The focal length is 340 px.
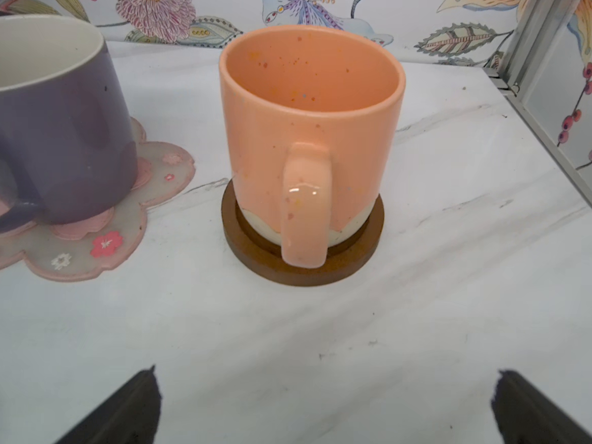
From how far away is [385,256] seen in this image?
8.54 inches

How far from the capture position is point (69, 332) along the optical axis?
0.184 meters

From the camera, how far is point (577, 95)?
352mm

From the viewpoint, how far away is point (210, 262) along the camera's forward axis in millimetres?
212

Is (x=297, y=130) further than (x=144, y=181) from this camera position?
No

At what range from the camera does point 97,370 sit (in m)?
0.173

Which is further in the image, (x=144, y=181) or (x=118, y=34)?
(x=118, y=34)

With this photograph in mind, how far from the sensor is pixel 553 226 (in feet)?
0.780

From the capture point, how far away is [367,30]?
42.1 cm

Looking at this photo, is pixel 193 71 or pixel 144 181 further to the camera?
pixel 193 71

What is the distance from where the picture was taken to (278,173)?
153 mm

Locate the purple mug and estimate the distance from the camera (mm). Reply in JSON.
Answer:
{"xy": [23, 121], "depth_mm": 169}

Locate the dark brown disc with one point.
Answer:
[308, 274]

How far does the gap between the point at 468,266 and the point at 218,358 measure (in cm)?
15.7

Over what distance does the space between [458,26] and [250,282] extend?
1.363 feet

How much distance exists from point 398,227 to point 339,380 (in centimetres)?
10.6

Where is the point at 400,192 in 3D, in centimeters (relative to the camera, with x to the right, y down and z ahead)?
(8.0, -2.2, 25.5)

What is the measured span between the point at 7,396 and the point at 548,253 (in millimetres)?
307

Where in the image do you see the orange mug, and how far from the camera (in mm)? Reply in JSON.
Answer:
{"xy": [308, 121], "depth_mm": 132}

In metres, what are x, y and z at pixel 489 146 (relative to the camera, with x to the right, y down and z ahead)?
(0.179, -0.066, 0.297)
